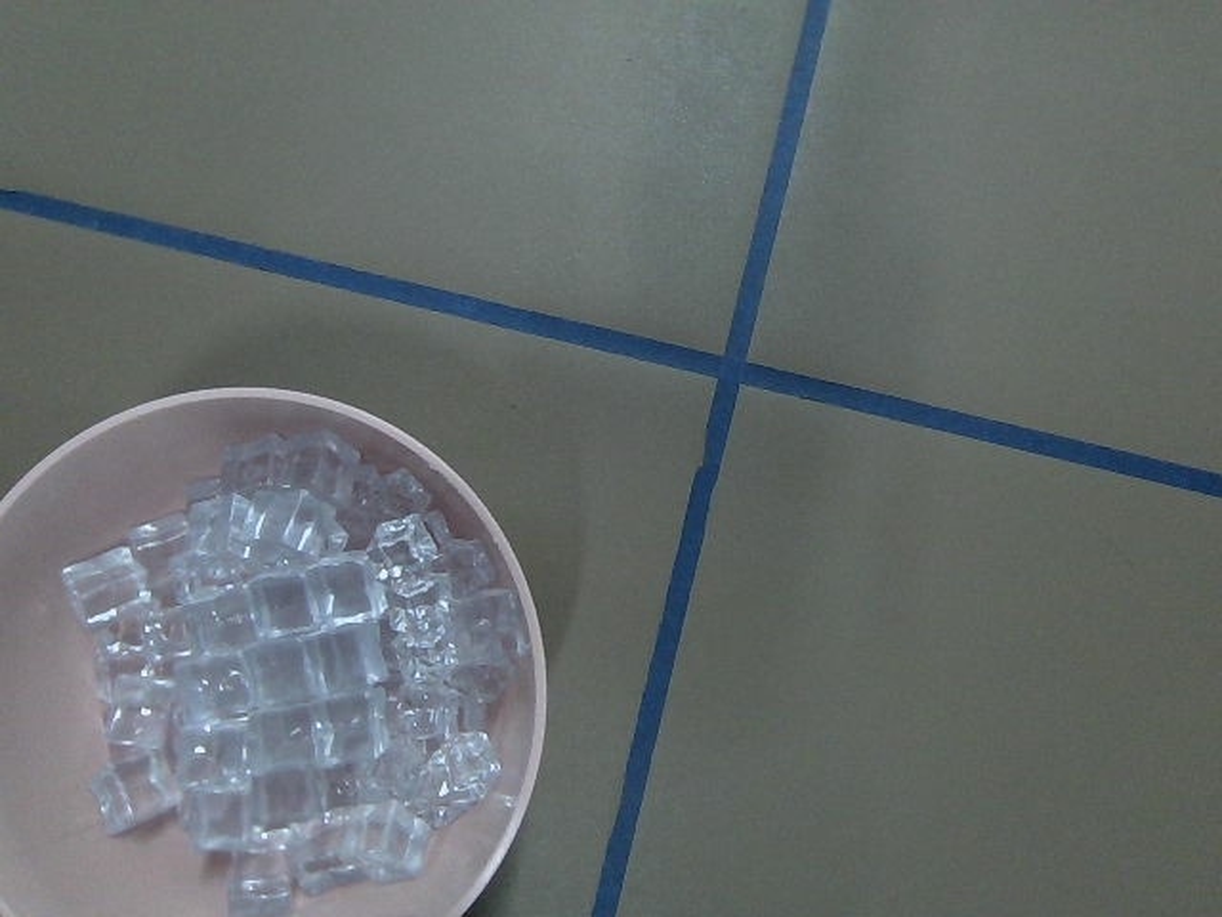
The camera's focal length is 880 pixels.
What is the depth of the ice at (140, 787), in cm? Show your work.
Actual size ≈ 2.8 cm
Edges: (99, 804), (170, 776)
Size in pixels = √((170 − 99)² + (804 − 776)²) = 76 px
Depth = focal length × actual size / size in pixels = 880 × 2.8 / 76 = 32.4 cm
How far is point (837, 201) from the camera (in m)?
0.40
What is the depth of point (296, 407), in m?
0.30
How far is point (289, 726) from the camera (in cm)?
32.4
